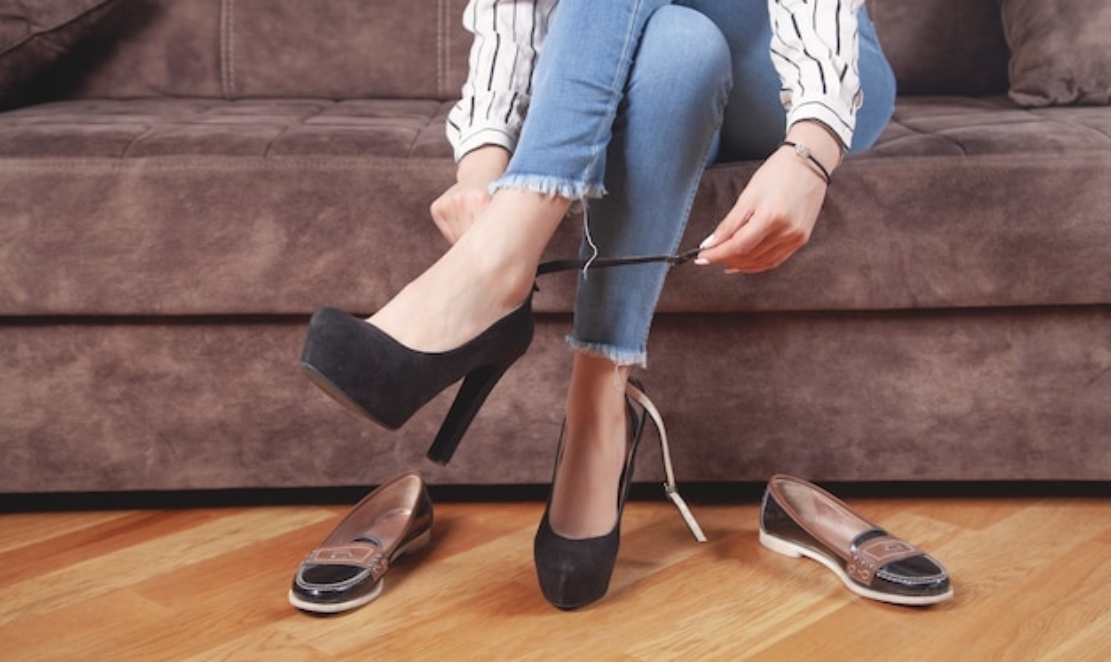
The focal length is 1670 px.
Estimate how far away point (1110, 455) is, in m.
2.07
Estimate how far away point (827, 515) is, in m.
1.93
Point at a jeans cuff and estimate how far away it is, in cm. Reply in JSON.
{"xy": [549, 187], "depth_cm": 168.2}
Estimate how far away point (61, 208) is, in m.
1.99
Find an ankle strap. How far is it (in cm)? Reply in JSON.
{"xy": [666, 455], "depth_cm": 194.7}
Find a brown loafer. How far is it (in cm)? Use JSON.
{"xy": [847, 545], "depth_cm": 186.4}
